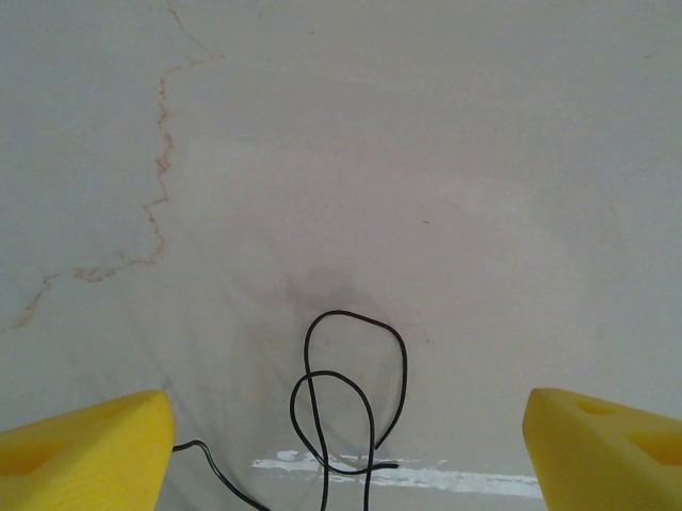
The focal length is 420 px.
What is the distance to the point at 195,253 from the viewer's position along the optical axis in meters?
0.185

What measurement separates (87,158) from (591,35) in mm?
247

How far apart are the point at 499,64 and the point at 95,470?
0.218 meters

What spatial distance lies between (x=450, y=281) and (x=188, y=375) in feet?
0.403

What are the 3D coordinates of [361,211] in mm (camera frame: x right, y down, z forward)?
(9, -20, 191)

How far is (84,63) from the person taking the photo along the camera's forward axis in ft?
0.620

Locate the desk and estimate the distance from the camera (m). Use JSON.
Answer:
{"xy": [448, 160], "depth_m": 0.195}

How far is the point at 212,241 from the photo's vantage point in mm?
186

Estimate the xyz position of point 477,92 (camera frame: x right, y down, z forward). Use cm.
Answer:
(6.5, -7.8, 19.9)

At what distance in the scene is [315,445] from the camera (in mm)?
181

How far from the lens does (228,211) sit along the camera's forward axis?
0.187m

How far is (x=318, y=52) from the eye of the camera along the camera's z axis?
0.196 metres

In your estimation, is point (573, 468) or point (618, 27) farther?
point (618, 27)

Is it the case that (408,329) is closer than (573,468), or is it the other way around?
(573,468)

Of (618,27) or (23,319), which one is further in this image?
(618,27)

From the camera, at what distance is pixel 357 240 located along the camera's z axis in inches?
7.46

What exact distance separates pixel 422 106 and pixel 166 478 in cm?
20.1

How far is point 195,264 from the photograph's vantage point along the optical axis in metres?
0.185
